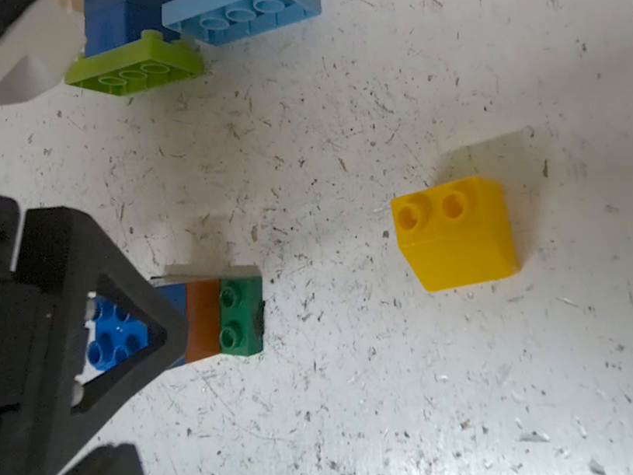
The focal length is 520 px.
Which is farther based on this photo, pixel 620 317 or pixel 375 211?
pixel 375 211

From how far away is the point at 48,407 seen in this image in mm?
155

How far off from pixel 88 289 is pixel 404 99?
0.419 ft

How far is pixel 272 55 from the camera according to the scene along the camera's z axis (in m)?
0.24

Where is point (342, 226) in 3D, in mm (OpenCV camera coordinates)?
(12, -5, 223)

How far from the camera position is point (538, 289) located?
0.18m

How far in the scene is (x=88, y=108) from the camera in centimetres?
32.1

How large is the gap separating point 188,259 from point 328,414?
0.334ft

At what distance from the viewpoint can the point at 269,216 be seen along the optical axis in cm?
24.5

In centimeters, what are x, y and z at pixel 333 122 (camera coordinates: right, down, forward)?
(0.9, -4.7, 22.5)

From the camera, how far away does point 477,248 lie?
16.5 cm

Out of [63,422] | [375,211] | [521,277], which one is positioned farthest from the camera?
[375,211]

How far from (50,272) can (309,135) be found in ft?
0.37

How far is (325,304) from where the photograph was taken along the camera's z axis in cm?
22.8

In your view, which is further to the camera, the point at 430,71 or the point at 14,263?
the point at 430,71

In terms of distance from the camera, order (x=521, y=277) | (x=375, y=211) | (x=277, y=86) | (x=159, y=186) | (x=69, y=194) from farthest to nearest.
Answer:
(x=69, y=194) → (x=159, y=186) → (x=277, y=86) → (x=375, y=211) → (x=521, y=277)

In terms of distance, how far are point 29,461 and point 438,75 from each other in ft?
0.56

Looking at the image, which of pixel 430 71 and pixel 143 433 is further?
pixel 143 433

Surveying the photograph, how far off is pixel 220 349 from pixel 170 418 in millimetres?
60

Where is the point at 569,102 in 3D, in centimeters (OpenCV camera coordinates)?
(8.9, -4.4, 16.9)

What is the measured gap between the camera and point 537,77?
0.575 ft

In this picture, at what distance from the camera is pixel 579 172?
0.553ft

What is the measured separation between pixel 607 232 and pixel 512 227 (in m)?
0.03
